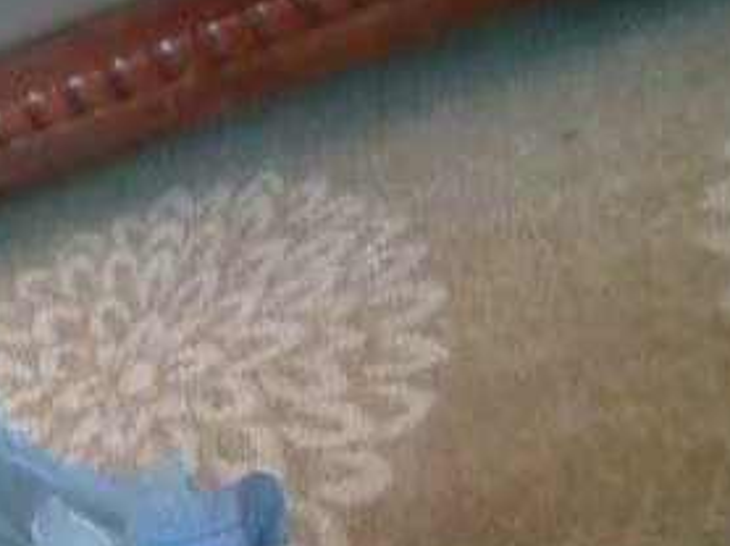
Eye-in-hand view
Depth reading at pixel 219,169, in cm? Format: JSON
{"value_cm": 81.2}
Pixel 290,458 closer than pixel 584,11? Format: JSON
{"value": true}
Need to know the nearer one: pixel 114,240 or pixel 515,381. Format: JSON
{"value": "pixel 515,381"}
How far back from the lens is pixel 211,195, in cm? Format: JSON
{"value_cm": 78.3}
How far is pixel 211,195 to pixel 584,11, in cm? Format: JSON
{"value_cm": 35.9}
